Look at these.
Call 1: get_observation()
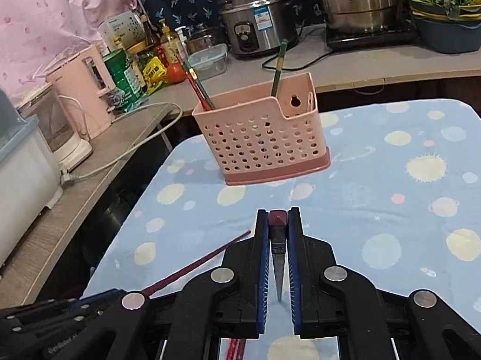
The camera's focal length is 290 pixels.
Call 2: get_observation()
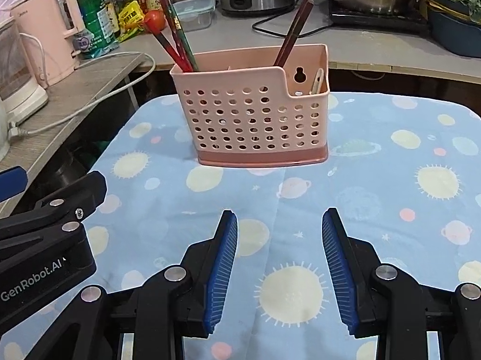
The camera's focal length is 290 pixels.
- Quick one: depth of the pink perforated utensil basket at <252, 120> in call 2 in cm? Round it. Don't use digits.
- Thirty-five centimetres
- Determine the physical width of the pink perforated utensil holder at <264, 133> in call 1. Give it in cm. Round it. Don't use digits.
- Eighteen centimetres
